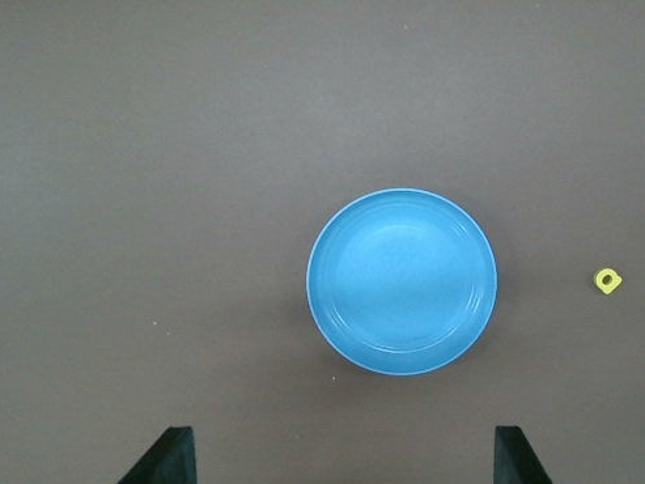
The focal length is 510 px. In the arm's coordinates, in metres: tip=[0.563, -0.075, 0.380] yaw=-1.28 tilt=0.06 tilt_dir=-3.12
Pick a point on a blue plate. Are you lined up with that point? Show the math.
Blue plate: pixel (402, 270)
Where the gripper would land: (374, 253)
Gap right in the picture ≈ 0.029 m
Gap up in the picture ≈ -0.018 m
Picture right, in the arm's axes = (cos(yaw), sin(yaw)) = (cos(-1.28), sin(-1.28)) = (0.287, -0.958)
Picture up, in the arm's axes = (-sin(yaw), cos(yaw)) = (0.958, 0.287)
Move = gap right · picture right + gap up · picture up = 0.029 · (0.287, -0.958) + (-0.018) · (0.958, 0.287) = (-0.009, -0.033) m
New position = tip + move = (0.563, -0.075) + (-0.009, -0.033) = (0.554, -0.108) m
Distance to move = √((-0.009)² + (-0.033)²) = 0.034 m
Lined up (within 0.02 m)? 0.034 ≥ 0.02, so no
